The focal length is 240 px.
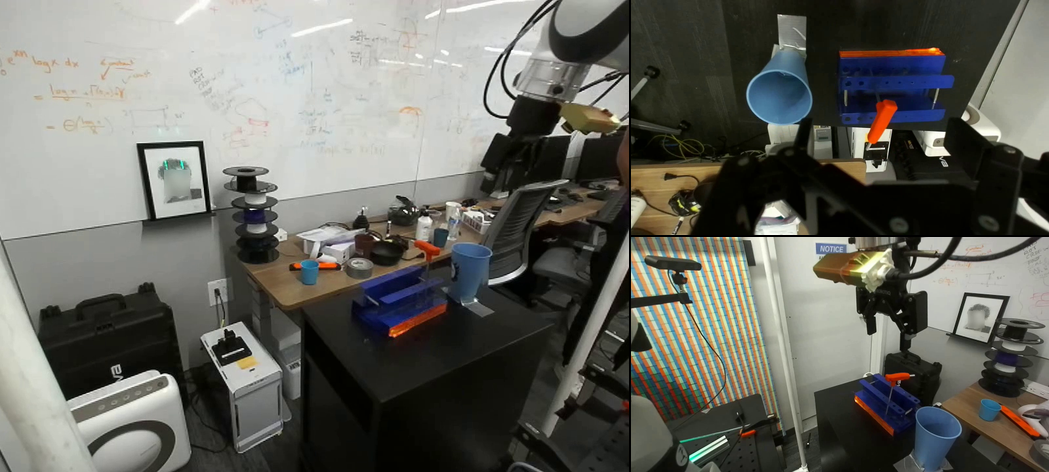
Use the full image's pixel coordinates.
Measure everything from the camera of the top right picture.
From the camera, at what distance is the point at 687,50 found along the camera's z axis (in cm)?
146.0

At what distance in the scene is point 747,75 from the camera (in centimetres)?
48.3

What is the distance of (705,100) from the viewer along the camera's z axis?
166.6 centimetres

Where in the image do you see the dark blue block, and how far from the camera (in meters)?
(918, 65), 0.463 meters

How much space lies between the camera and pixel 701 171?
3.508 feet

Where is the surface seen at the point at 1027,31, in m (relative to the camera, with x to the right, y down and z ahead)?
(0.908, -0.419, 1.168)

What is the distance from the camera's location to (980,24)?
0.456 metres

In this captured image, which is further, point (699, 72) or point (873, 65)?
point (699, 72)

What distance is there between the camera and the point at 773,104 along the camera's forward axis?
0.418 meters

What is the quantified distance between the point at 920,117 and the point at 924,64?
104 millimetres

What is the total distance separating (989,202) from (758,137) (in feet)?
6.249

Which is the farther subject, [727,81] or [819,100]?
[727,81]

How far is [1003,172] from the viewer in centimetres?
9.1

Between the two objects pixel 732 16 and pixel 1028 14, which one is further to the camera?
pixel 1028 14

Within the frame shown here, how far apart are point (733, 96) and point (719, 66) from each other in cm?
21.8

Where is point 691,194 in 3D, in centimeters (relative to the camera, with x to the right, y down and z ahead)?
(-68.6, 35.1, 109.8)

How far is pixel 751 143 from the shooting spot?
74.27 inches

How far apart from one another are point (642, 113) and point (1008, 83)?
2.329 metres
